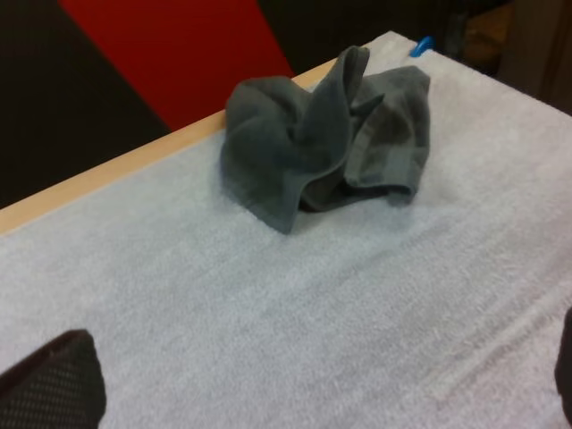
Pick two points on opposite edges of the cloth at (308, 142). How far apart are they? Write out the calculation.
Actual span ≈ 24.7 cm
Opposite edges: (221, 165), (428, 112)
Apparent span = √((428 - 221)² + (165 - 112)²) = 214 px
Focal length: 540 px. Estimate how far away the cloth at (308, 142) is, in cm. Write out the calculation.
Distance = focal length · actual span / apparent span = 540 · 24.7 / 214 = 62.3 cm
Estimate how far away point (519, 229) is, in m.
0.568
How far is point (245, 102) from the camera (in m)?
0.622
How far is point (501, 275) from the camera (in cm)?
52.9
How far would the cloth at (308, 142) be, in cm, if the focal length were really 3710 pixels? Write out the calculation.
Distance = focal length · actual span / apparent span = 3710 · 24.7 / 214 = 428.2 cm
